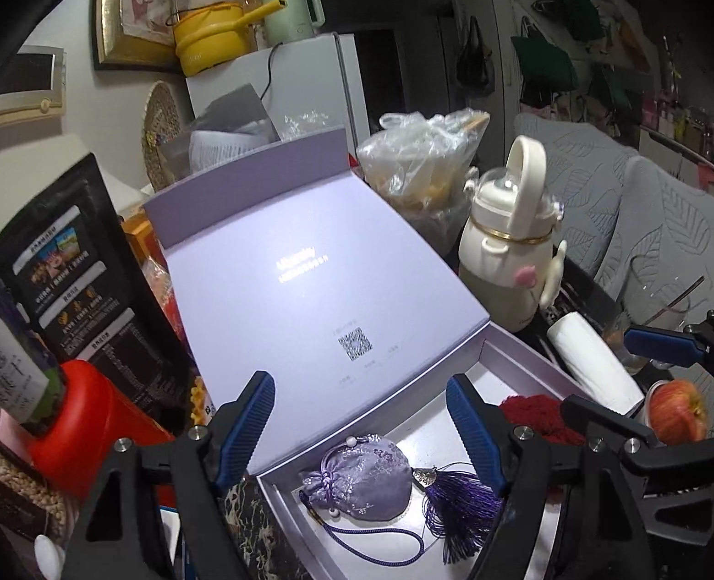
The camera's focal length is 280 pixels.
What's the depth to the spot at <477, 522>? around 133 millimeters
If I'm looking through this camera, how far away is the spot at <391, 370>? around 192 millimeters
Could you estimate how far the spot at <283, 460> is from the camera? around 154 millimeters
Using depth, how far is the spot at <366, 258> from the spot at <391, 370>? around 98 millimeters
